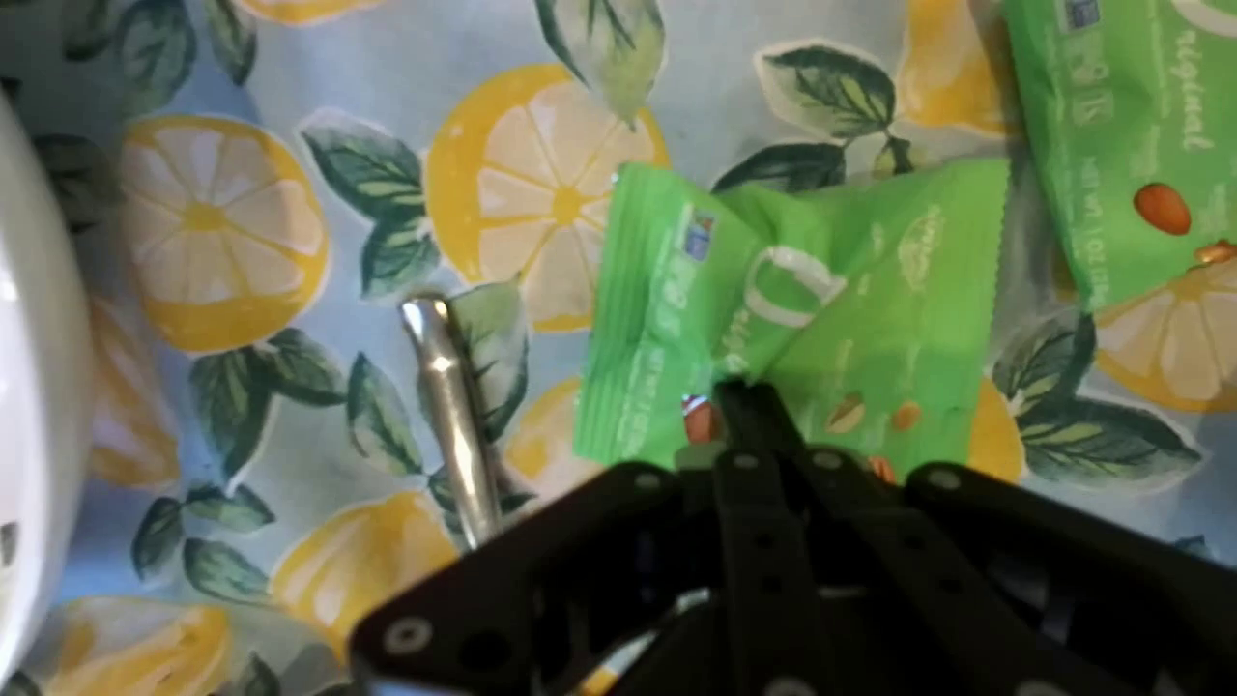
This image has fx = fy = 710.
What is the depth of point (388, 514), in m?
0.241
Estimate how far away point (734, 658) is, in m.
0.074
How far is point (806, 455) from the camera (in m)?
0.130
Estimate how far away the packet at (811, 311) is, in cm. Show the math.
True span ≈ 9.5 cm
Endpoints: (594, 304), (992, 318)
Apparent span = √((992 - 594)² + (318 - 304)²) = 398 px
Distance from the camera = focal length · true span / apparent span = 710 · 9.5 / 398 = 16.9 cm
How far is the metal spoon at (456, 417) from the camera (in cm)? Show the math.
True span ≈ 1.7 cm
Endpoints: (430, 425), (482, 411)
Apparent span = √((482 - 430)² + (425 - 411)²) = 54 px
Distance from the camera = focal length · true span / apparent span = 710 · 1.7 / 54 = 22.4 cm
